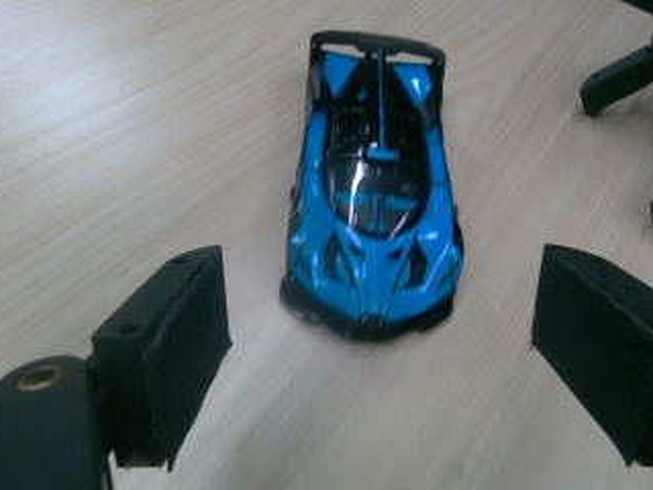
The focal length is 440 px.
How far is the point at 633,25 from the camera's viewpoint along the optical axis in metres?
0.332

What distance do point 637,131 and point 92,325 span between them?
0.301m

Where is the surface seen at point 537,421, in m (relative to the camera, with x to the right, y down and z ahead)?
(0.075, 0.063, 0.154)

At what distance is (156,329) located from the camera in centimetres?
6.9

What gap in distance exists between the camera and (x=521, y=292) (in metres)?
0.184

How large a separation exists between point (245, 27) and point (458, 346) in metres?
0.221

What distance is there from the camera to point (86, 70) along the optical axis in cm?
23.0

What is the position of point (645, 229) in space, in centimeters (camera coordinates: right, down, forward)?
(15.8, -0.8, 21.4)

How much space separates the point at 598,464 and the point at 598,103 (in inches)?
7.82

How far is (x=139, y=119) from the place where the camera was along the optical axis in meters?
0.215

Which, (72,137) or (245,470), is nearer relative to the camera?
(245,470)

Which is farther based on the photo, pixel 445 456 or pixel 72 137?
pixel 72 137

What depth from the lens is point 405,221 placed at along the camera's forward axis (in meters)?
0.168

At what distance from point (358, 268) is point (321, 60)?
0.109m

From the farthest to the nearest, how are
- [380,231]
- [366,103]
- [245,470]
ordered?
[366,103] → [380,231] → [245,470]

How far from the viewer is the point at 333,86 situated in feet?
0.656

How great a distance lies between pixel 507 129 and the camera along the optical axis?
0.243m
